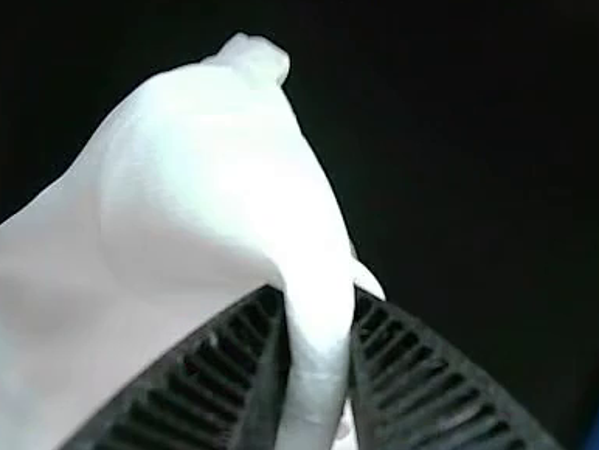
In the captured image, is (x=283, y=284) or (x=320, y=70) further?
(x=320, y=70)

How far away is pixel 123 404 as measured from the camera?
0.097m

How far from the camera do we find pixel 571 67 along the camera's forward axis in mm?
392

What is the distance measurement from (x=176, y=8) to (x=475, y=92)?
0.167 meters

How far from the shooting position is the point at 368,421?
100 millimetres

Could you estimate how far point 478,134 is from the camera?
0.374 m

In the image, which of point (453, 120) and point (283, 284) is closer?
point (283, 284)

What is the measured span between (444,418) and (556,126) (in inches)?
12.66

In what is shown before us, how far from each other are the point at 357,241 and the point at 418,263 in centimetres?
3.3

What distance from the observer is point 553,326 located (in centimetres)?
35.5

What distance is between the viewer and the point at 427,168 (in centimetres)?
36.6

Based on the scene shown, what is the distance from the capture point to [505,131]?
1.236ft

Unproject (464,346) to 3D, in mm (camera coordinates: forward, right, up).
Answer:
(347, 81, -60)

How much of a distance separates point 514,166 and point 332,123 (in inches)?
3.98

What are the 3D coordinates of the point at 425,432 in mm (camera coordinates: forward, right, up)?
(95, 17, -27)

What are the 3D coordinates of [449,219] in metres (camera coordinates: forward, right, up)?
(0.361, 0.077, 0.003)

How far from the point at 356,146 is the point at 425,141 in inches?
1.51

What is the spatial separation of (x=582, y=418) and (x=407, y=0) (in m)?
0.237

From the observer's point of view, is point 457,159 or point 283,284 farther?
point 457,159

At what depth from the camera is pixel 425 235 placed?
14.06 inches

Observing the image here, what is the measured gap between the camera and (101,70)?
35.4cm
